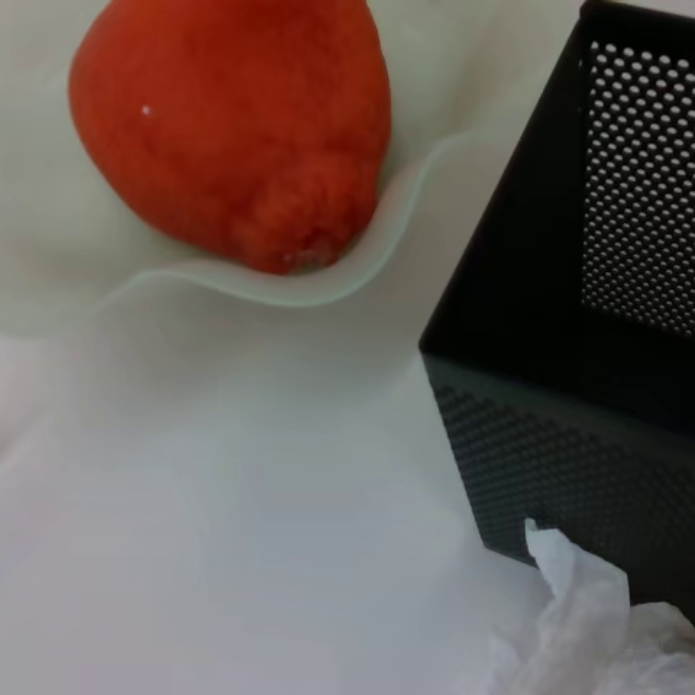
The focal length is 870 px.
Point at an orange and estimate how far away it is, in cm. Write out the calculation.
Location: (235, 122)
Opposite edges: (80, 137), (388, 137)
Size in pixels = 388 - 80 = 308 px
Actual size ≈ 8.0 cm
Depth = focal length * actual size / size in pixels = 870 * 8.0 / 308 = 22.6 cm
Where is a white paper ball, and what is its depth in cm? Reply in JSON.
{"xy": [588, 637], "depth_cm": 18.8}
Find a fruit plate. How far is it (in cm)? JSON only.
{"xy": [298, 290], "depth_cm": 19.9}
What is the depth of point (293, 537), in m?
0.224
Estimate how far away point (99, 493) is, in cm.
23.5
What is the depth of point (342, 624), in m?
0.213
